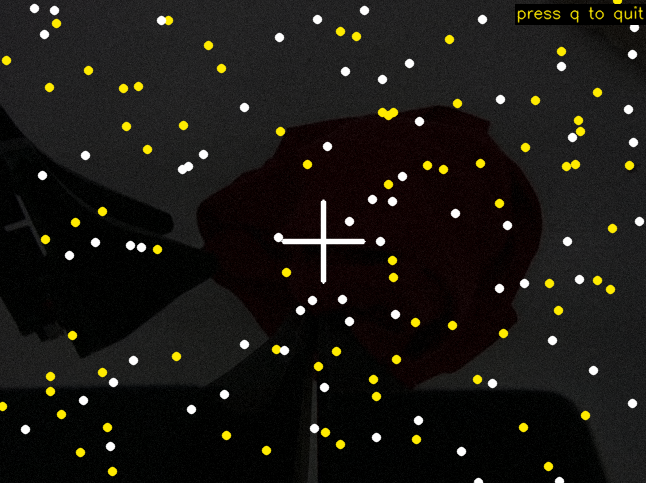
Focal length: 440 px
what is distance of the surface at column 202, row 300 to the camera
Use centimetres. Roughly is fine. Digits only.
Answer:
39
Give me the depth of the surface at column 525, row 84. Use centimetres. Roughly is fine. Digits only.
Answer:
33
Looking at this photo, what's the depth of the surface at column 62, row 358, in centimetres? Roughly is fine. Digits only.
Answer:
42
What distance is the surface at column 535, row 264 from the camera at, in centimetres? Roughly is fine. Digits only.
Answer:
32
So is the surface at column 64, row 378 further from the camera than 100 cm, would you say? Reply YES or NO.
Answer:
NO
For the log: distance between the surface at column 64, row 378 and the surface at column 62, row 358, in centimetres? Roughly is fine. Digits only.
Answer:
2
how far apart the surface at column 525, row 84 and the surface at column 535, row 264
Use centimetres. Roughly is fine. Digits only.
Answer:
14
